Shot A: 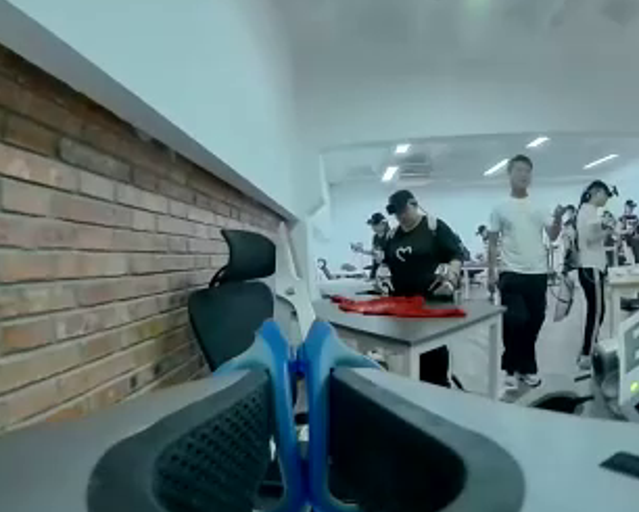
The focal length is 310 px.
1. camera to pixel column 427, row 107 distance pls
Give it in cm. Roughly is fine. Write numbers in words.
two hundred eighty-one centimetres
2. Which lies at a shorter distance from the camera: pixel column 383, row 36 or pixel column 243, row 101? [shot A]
pixel column 243, row 101
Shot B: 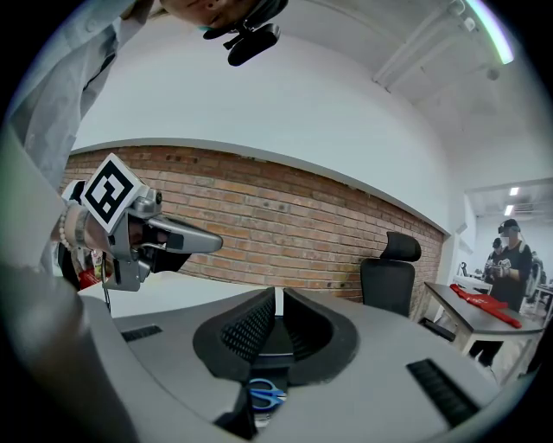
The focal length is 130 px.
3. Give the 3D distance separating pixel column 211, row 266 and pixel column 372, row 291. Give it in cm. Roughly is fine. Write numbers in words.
ninety-five centimetres
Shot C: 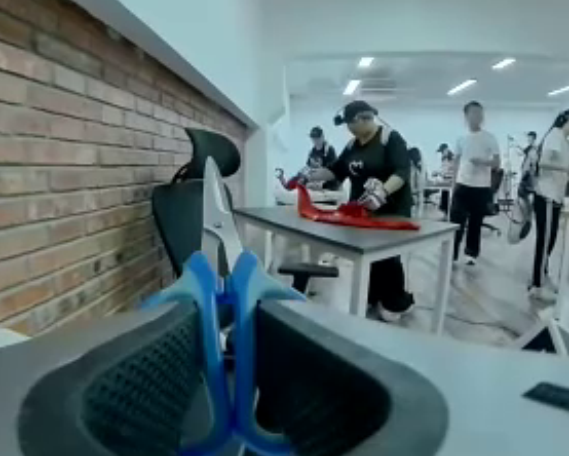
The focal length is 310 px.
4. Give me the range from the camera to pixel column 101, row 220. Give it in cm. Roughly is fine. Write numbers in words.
seventy-six centimetres
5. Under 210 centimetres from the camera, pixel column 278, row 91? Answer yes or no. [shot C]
no
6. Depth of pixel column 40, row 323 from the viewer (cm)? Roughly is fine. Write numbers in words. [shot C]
fifty-six centimetres
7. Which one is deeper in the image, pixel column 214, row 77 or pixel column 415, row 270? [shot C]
pixel column 415, row 270
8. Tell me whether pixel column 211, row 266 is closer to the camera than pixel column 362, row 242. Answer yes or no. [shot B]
yes
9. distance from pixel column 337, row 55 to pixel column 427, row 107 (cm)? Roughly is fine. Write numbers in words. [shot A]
one hundred four centimetres
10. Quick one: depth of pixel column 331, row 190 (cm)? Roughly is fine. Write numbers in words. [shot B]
seventy-nine centimetres
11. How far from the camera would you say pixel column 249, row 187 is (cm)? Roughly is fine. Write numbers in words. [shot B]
seventy centimetres
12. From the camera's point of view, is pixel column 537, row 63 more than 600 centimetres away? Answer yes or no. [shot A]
no
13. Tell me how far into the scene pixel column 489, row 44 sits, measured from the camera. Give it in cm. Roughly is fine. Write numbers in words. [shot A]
two hundred seventy centimetres
